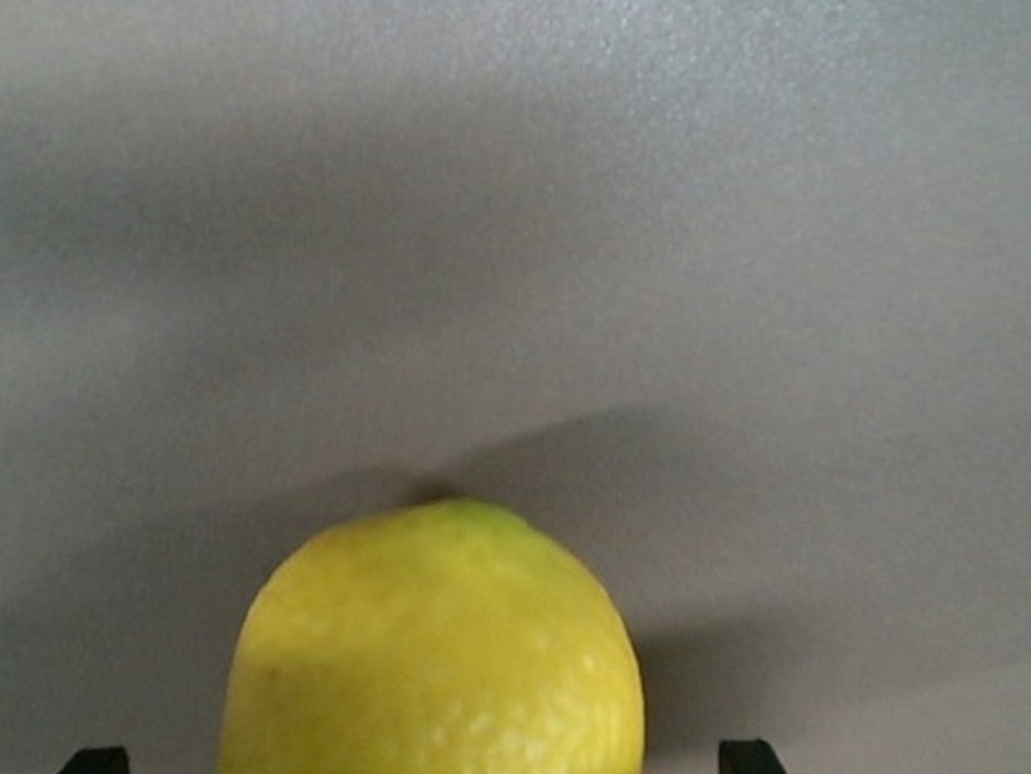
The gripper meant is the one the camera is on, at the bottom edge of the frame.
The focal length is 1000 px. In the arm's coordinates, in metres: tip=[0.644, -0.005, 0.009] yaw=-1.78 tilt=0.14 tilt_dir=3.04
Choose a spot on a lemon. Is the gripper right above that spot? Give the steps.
Lemon: pixel (431, 744)
Spot straight below the gripper: (428, 757)
Offset right in the image ≈ 0.002 m
Offset up in the image ≈ 0.027 m
Image right, in the arm's axes = (cos(yaw), sin(yaw)) = (cos(-1.78), sin(-1.78)) = (-0.208, -0.978)
Image up, in the arm's axes = (-sin(yaw), cos(yaw)) = (0.978, -0.208)
Move = offset right · image right + offset up · image up = 0.002 · (-0.208, -0.978) + 0.027 · (0.978, -0.208) = (0.026, -0.008) m
New position = tip + move = (0.644, -0.005) + (0.026, -0.008) = (0.670, -0.013) m
Distance to move = √(0.026² + (-0.008)²) = 0.027 m
Lined up (within 0.02 m)? 0.027 ≥ 0.02, so no
